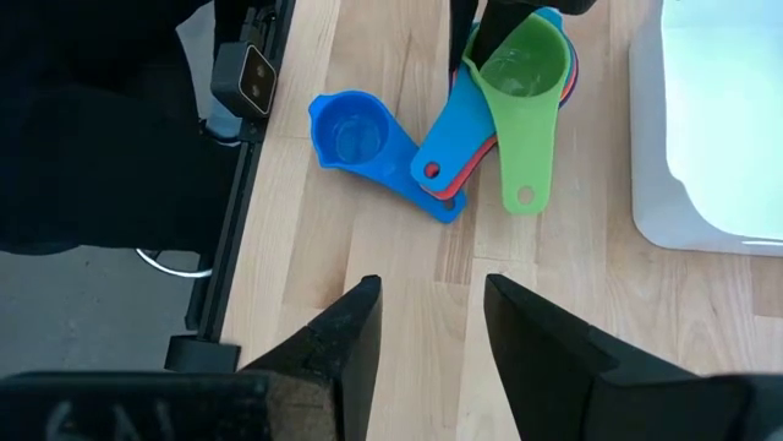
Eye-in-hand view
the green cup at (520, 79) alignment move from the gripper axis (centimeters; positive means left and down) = [-7.5, -5.3]
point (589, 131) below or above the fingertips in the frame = above
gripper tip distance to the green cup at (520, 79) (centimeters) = 21.2
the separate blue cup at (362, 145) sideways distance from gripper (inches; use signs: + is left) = 1.4
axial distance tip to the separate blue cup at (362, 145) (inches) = 8.9
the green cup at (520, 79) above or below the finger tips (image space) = above
